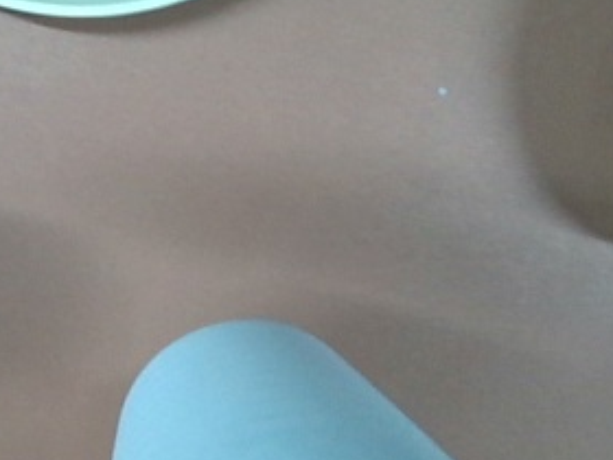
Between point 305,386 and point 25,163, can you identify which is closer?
point 305,386

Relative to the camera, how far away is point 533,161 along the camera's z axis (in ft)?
1.026

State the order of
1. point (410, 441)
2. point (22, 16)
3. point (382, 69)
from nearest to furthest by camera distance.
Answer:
point (410, 441) → point (22, 16) → point (382, 69)

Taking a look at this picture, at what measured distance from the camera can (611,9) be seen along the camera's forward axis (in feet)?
1.013

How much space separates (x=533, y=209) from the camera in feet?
1.036

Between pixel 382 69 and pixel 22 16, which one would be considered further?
pixel 382 69

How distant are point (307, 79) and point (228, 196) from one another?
0.155ft

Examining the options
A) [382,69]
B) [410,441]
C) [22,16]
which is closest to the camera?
[410,441]

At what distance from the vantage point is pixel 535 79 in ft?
1.010

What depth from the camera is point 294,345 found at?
0.672ft

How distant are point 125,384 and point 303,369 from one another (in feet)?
0.443

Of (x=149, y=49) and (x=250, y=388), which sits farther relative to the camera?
(x=149, y=49)

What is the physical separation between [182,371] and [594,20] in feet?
0.647

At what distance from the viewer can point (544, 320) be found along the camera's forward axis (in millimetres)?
324

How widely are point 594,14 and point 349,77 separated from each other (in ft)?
0.277

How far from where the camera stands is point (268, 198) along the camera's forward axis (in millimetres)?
297

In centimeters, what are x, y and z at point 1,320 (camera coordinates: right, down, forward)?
(-10.8, 3.2, 28.6)

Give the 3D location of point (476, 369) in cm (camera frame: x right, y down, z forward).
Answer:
(6.0, 5.1, 32.2)

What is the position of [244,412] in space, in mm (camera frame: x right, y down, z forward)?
(-11, 33, 152)

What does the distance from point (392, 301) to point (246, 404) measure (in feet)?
0.526

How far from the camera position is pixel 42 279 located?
0.287 m

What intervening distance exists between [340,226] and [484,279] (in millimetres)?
56

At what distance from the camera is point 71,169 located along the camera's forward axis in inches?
11.13
